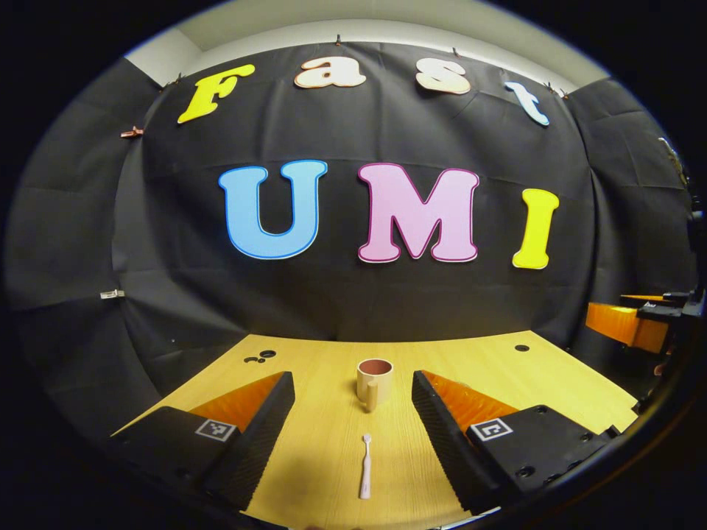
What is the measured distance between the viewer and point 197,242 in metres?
0.642

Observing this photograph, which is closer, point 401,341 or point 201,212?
point 201,212

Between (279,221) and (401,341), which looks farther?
(401,341)

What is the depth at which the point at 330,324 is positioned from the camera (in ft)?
2.408

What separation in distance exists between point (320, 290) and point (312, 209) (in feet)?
0.890

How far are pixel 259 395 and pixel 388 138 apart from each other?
71.4 centimetres

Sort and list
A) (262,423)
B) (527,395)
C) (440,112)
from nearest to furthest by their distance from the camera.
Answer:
1. (262,423)
2. (527,395)
3. (440,112)

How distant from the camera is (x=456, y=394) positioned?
0.343ft

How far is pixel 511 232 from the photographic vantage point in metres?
0.632

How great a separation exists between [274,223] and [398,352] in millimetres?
574

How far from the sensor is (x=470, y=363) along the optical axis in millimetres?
568

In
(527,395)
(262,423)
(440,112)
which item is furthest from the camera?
(440,112)

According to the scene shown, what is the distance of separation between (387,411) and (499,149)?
882mm

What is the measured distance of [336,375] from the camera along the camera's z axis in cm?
54.7

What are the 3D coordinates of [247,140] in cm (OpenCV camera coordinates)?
(-32.6, -43.9, 58.5)

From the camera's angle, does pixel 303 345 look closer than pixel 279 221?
No

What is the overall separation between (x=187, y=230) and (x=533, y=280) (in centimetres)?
121.2

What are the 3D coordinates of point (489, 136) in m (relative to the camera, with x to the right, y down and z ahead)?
(0.431, -0.467, 0.552)

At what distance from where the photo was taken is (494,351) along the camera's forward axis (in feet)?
2.035

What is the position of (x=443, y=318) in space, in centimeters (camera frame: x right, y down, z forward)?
(29.4, 19.6, 71.0)

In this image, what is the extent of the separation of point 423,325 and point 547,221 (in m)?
0.615

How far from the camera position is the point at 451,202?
0.615m

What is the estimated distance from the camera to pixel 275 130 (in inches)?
22.91
